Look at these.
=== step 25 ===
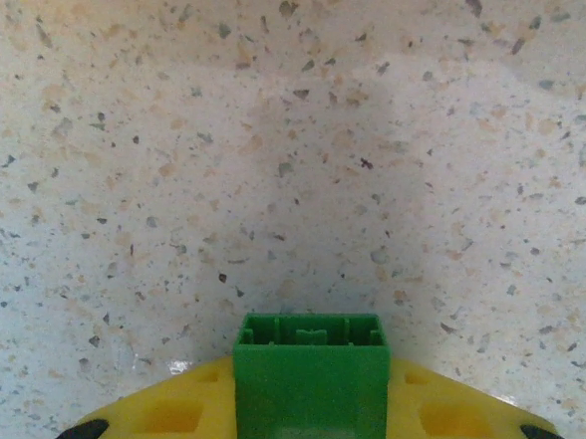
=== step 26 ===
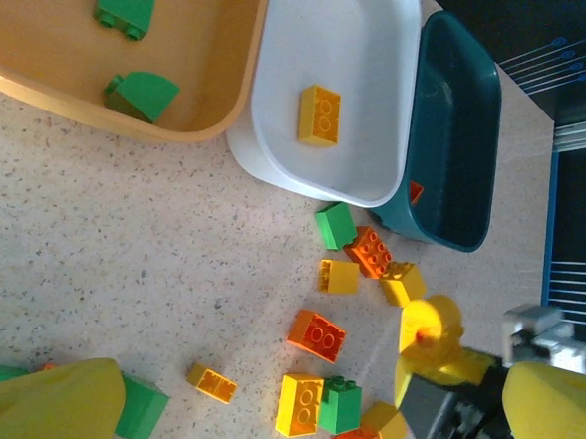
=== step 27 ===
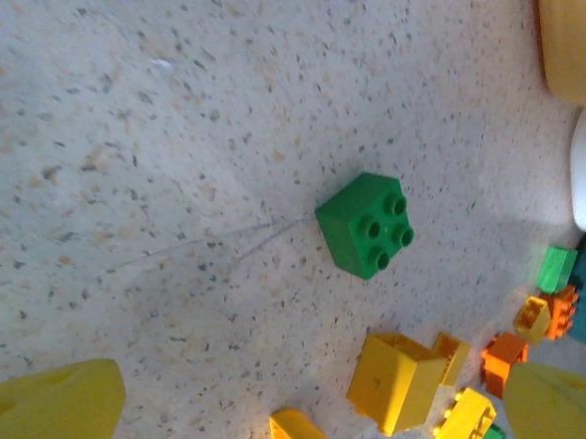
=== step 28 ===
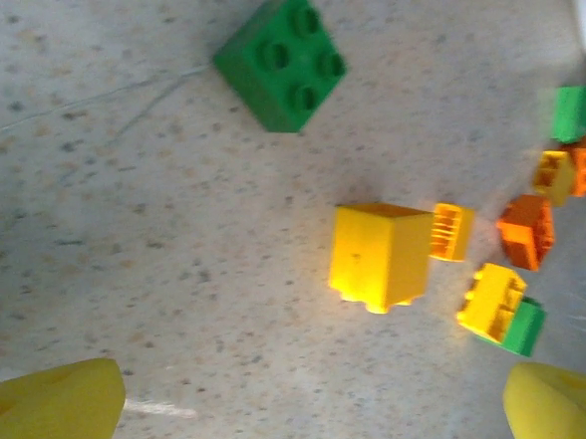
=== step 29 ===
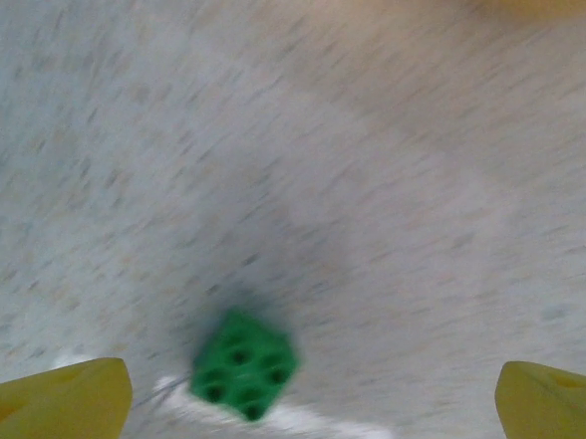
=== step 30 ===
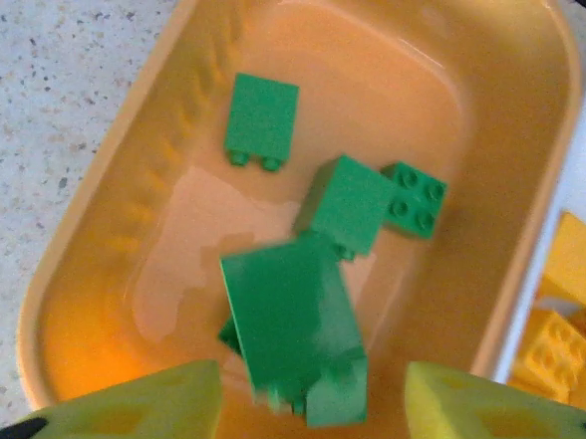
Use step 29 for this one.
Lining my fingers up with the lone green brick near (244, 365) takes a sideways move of 25 millimetres left.
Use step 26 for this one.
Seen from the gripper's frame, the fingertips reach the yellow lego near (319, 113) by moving 4 millimetres right, 15 millimetres up and 292 millimetres forward.
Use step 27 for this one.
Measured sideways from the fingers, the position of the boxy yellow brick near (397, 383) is 41 millimetres right.
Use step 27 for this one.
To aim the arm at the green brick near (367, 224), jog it 20 millimetres right and 11 millimetres up.
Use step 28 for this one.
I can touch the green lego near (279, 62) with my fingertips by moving 11 millimetres left, 67 millimetres up and 62 millimetres forward.
